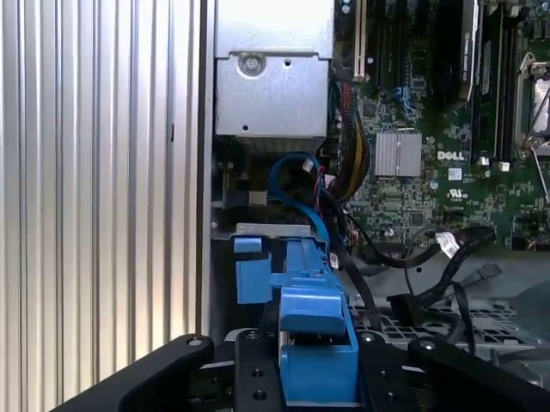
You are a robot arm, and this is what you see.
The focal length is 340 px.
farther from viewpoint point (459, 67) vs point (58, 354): Point (58, 354)
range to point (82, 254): 14.3 inches
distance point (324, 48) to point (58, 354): 16.0 inches
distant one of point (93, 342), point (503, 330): Point (93, 342)
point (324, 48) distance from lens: 7.4 inches
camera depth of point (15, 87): 14.0 inches
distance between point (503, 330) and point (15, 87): 20.9 inches
